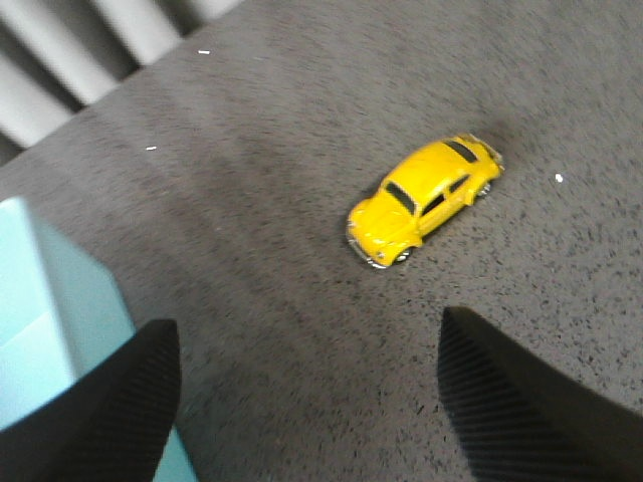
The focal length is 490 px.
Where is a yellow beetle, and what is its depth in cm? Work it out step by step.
Pixel: (440, 180)
Endpoints: (356, 250), (486, 143)
Apparent size = √((486 − 356)² + (250 − 143)²) = 168 px
Real size ≈ 11.5 cm
Depth = focal length × real size ÷ apparent size = 490 × 11.5 ÷ 168 = 33.5 cm
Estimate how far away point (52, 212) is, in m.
0.467
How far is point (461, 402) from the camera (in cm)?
9.9
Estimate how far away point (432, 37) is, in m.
0.422
